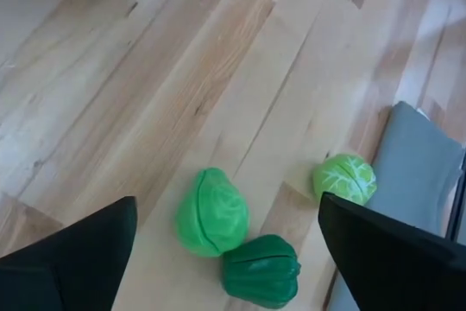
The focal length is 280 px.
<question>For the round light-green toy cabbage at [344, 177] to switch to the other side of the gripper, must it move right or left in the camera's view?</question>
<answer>left</answer>
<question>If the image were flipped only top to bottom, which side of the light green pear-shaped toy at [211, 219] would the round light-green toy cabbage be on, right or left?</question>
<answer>right</answer>
